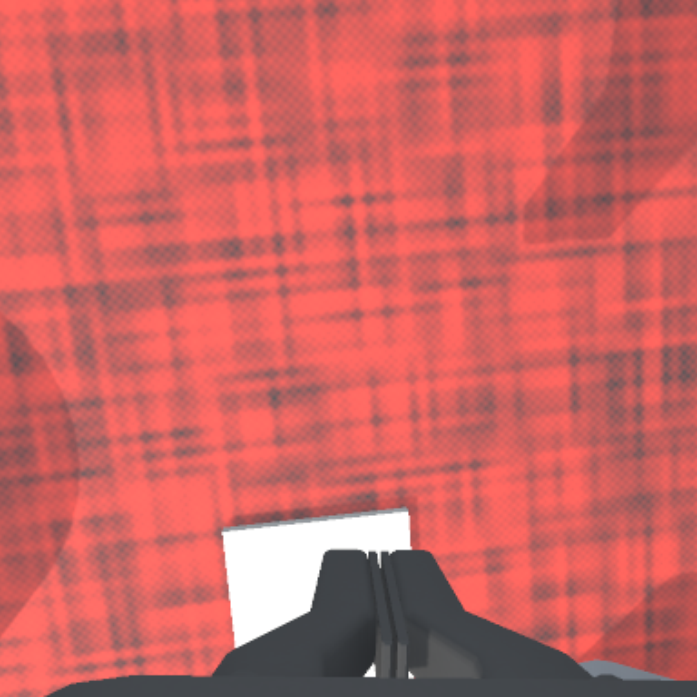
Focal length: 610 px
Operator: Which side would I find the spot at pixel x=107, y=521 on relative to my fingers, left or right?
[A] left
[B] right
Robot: [A]
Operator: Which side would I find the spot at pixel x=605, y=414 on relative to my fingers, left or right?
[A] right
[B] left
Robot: [A]
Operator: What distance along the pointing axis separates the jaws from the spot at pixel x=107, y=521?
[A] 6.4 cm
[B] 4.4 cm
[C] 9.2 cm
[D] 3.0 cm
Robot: [B]
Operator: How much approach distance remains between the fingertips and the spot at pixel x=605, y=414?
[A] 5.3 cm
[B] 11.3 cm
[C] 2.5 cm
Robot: [A]
